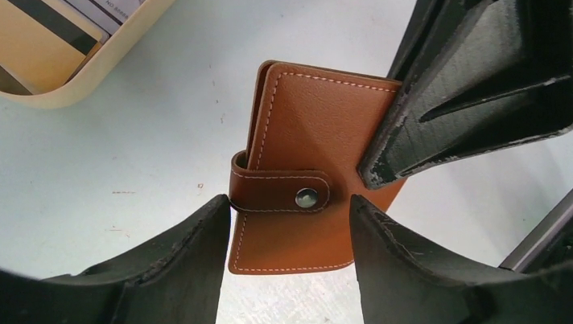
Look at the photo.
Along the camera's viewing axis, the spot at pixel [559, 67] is 4.5 inches out.
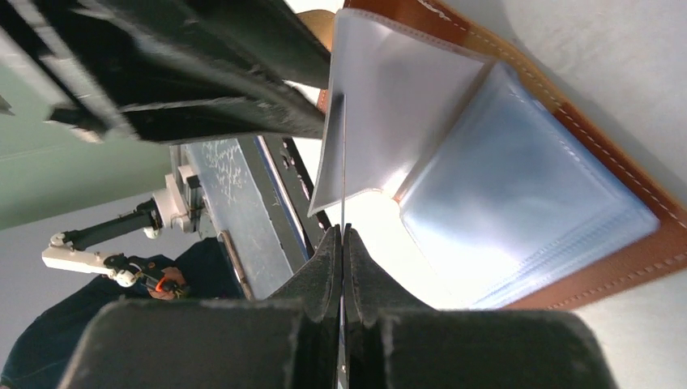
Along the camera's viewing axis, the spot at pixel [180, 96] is 5.0 inches out.
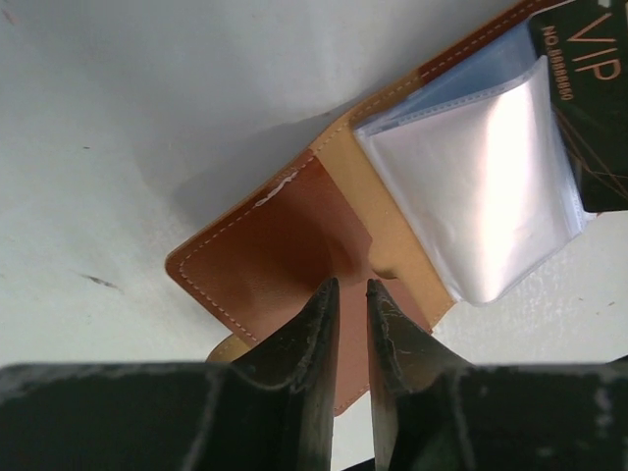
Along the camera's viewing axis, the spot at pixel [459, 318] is 7.8 inches out.
